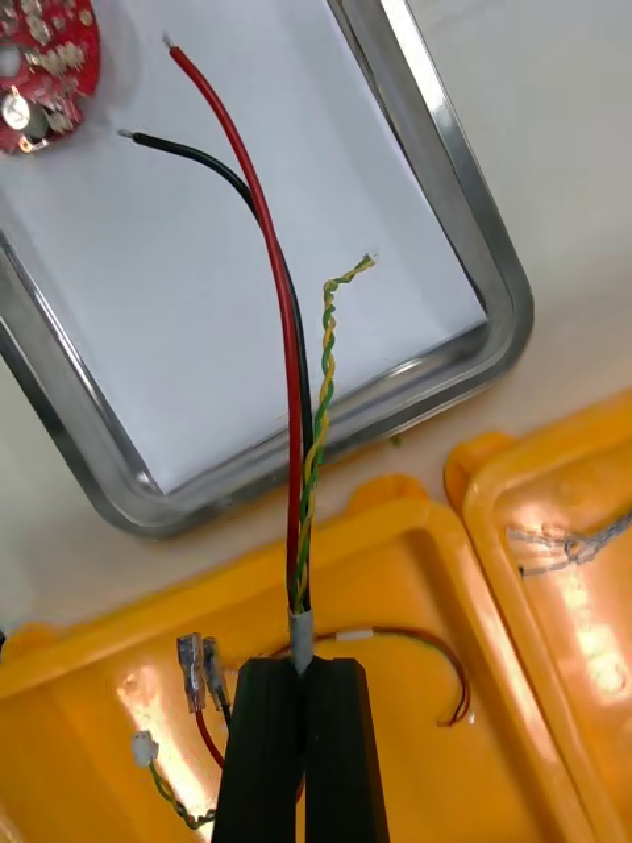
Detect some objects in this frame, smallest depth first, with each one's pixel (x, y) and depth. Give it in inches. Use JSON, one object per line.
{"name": "silver metal tray", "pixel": [383, 37], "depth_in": 9.7}
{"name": "red circuit board", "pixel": [57, 42], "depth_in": 10.0}
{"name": "white paper sheet", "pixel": [157, 273], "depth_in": 11.3}
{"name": "yellow plastic bin", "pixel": [547, 514], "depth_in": 12.2}
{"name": "yellow plastic bin", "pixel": [73, 702], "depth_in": 13.4}

